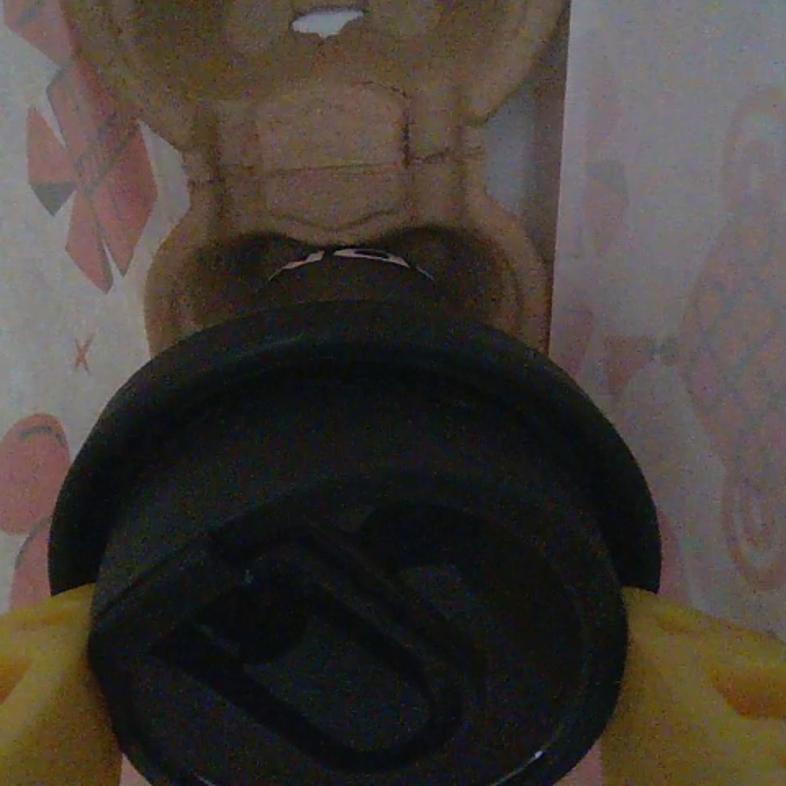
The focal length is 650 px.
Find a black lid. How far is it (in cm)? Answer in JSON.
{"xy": [357, 524], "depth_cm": 7.0}
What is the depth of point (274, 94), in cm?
15.5
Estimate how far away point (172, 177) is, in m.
0.20
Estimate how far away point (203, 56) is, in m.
0.16
